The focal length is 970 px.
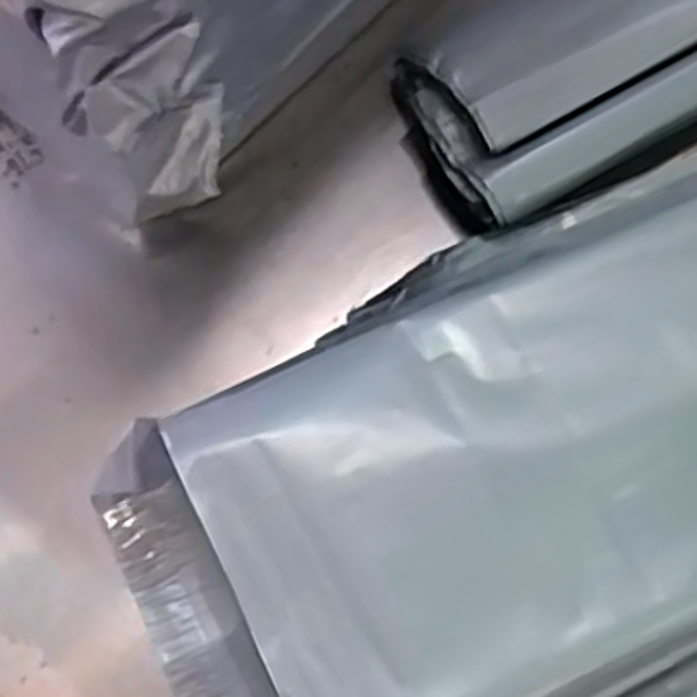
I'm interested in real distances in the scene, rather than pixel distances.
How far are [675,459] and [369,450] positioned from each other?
15.9 centimetres

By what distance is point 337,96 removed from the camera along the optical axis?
75.6 cm

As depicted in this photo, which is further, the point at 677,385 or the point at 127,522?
the point at 127,522

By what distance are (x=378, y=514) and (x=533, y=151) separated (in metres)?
0.290

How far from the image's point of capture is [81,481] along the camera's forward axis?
60.7 centimetres

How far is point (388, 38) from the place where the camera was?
765 millimetres

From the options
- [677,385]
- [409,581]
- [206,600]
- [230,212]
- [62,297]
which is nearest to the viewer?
[409,581]

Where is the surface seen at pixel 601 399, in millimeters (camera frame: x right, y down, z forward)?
(135, 28, 525)

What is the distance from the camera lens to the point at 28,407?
0.621 m

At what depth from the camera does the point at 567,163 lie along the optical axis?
2.158 ft

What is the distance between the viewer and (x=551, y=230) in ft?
2.181

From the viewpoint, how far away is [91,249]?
665 mm

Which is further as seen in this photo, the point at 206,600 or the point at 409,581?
the point at 206,600

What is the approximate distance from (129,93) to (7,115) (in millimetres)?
228

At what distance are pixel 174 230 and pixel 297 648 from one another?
0.337 meters

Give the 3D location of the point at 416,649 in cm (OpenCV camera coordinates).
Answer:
(3.3, 14.7, 46.6)

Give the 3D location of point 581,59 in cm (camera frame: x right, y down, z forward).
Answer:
(15.3, -19.0, 67.0)

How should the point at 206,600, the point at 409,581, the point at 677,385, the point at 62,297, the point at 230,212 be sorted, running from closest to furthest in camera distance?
1. the point at 409,581
2. the point at 677,385
3. the point at 206,600
4. the point at 62,297
5. the point at 230,212

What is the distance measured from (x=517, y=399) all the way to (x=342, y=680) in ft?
0.567

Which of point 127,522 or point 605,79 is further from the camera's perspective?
point 605,79

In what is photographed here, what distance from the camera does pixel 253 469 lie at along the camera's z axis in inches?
19.30

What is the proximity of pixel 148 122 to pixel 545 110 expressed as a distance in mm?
273

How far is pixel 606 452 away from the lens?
51.0 centimetres
